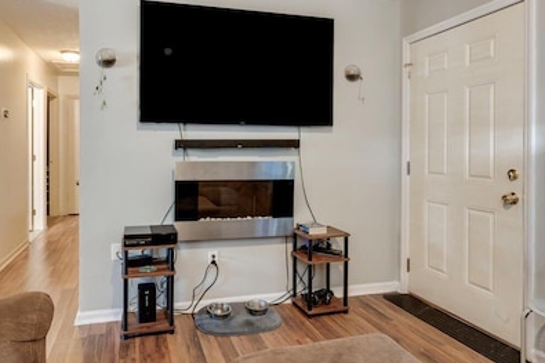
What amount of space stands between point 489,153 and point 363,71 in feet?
3.76

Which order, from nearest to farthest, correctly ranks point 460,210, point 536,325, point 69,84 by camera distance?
1. point 536,325
2. point 460,210
3. point 69,84

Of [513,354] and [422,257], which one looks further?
[422,257]

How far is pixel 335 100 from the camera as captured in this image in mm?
3104

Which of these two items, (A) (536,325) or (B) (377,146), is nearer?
(A) (536,325)

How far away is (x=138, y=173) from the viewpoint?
2590 mm

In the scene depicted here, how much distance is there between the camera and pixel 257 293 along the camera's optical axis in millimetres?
3000

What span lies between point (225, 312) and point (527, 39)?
99.3 inches

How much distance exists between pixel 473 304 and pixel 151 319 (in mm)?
2174

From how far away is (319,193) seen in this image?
10.2 feet

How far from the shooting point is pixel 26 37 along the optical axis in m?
3.84

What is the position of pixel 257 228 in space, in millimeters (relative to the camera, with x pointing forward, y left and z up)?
(2874, 133, -347)

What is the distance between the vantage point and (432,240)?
121 inches

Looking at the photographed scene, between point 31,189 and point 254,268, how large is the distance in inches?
142

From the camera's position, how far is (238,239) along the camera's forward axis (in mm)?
2890

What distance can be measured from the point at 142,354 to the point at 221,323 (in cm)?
57

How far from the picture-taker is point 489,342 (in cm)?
260

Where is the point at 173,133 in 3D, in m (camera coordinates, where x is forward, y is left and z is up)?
(2.65, 0.74, 0.36)

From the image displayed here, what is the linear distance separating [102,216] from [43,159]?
3533 millimetres

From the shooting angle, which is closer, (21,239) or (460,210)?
(460,210)

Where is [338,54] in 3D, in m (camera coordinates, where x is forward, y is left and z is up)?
(3.09, -0.53, 1.06)

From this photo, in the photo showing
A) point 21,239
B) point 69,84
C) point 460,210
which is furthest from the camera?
point 69,84

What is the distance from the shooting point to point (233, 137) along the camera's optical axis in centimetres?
280
